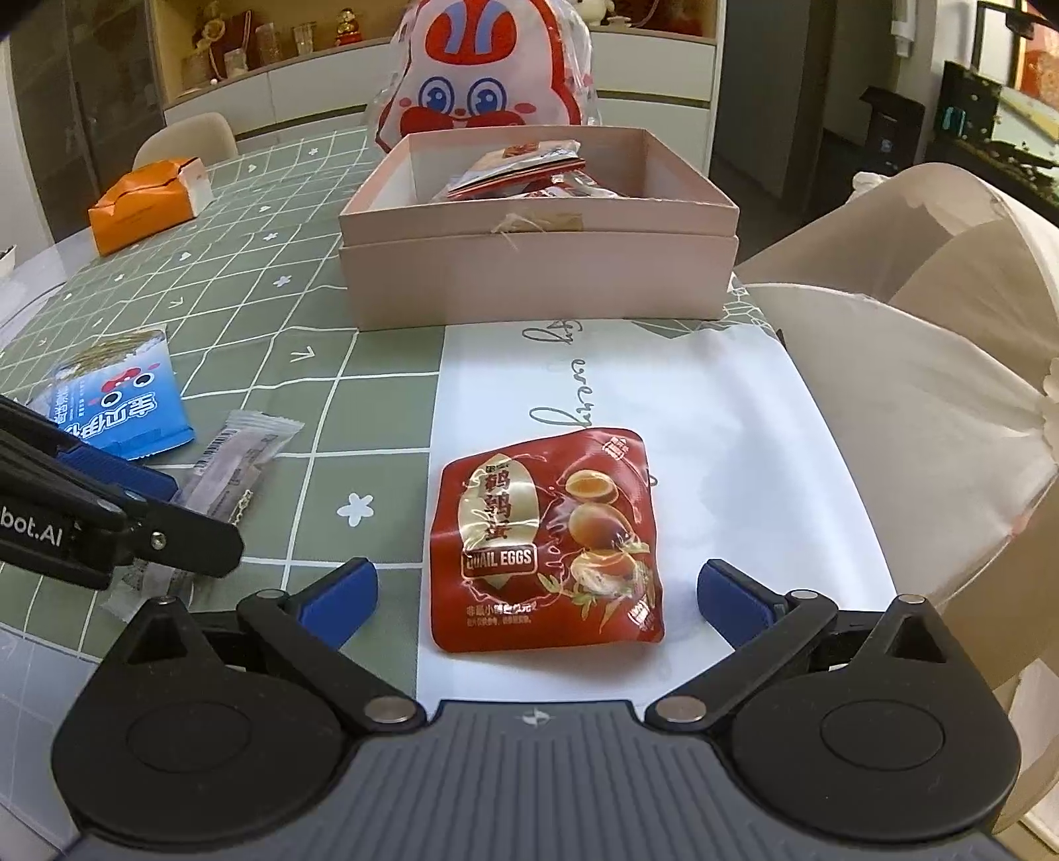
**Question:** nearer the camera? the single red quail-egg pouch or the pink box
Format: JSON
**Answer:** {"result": "single red quail-egg pouch"}

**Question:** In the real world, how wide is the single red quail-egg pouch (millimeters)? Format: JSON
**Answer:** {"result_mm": 71}

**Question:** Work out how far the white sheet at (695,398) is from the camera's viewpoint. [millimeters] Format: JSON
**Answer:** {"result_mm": 210}

